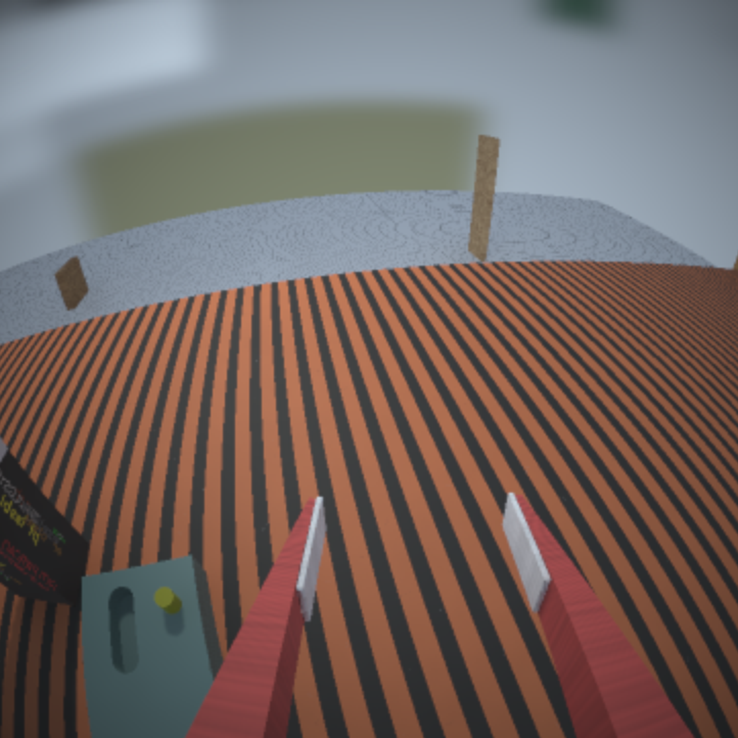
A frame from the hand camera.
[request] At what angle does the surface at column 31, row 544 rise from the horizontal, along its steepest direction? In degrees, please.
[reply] 90
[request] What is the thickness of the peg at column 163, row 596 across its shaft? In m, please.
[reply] 0.01
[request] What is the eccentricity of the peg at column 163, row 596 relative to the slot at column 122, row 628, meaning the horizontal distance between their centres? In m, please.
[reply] 0.03
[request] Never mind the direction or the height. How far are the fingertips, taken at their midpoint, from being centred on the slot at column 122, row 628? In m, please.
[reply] 0.15
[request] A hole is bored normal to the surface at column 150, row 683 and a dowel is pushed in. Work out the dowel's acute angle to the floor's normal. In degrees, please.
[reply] 0
